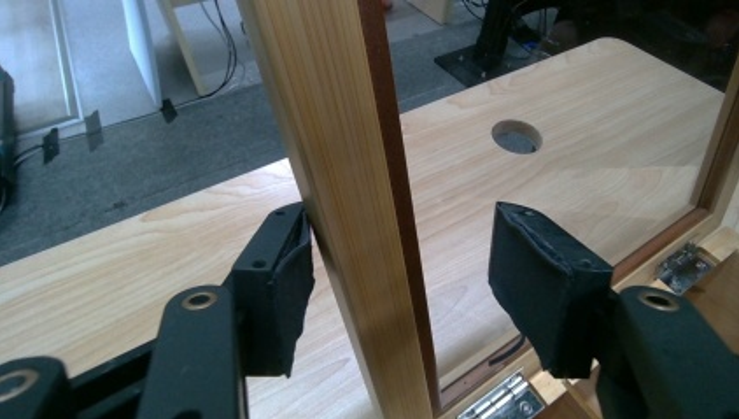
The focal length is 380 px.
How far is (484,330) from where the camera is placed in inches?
10.15

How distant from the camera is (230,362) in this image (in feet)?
0.18

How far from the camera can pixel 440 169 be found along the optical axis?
349 mm

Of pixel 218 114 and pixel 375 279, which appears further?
pixel 218 114

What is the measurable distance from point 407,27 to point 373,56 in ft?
6.46

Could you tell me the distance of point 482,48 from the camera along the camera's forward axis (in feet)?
5.22

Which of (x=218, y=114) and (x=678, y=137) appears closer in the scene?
(x=678, y=137)

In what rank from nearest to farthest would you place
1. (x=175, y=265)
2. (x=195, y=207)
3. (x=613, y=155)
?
1. (x=175, y=265)
2. (x=195, y=207)
3. (x=613, y=155)

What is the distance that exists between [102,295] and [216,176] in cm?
102.1

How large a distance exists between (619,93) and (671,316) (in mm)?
449

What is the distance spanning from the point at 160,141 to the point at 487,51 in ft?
4.34

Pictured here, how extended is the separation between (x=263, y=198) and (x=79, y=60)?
184.9cm

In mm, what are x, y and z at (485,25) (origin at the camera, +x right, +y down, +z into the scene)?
(469, -741, 1526)

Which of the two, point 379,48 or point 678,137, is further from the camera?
point 678,137

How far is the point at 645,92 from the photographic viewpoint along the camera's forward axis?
422 mm

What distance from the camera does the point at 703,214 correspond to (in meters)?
0.21

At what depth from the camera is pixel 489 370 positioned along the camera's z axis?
16.1 cm

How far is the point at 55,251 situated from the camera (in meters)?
0.29

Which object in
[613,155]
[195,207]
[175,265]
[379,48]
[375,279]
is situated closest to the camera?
[379,48]

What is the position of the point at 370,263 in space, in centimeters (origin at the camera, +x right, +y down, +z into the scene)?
(0.0, 1.1, 8.1)

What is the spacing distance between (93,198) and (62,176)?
169 mm

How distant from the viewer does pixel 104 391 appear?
0.06 metres

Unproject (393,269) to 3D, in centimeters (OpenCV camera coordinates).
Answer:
(0.5, 1.3, 8.4)
